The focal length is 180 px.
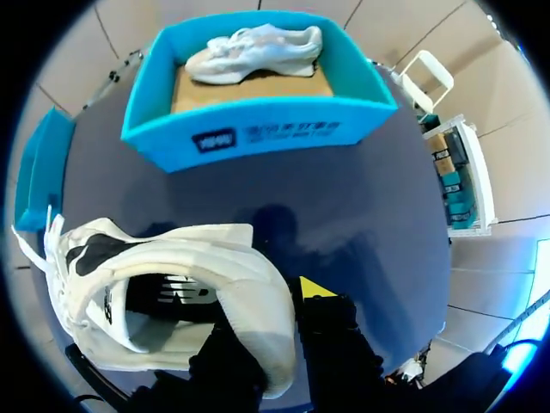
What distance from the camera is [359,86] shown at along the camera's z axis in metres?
0.26

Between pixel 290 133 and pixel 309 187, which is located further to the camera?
pixel 309 187

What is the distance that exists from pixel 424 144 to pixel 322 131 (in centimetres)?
40.2

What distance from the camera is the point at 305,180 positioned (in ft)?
1.01

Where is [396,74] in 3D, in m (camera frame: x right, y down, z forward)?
(1.397, -1.753, 1.484)

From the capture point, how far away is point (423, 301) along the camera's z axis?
35.0 cm

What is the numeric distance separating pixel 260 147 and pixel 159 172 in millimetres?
188

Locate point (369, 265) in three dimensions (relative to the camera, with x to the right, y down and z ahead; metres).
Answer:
(0.163, 0.105, 0.319)

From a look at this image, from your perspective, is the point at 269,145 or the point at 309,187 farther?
the point at 309,187

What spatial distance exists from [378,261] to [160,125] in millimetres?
413

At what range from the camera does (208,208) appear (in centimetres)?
27.1

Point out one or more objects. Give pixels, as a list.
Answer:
- heel collar (258, 297)

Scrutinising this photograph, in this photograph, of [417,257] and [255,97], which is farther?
[417,257]

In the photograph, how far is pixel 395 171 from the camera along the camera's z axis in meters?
0.36

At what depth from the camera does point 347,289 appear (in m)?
0.30

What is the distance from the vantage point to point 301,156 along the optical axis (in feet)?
1.02

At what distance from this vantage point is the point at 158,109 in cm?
20.9

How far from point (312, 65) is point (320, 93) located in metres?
0.07
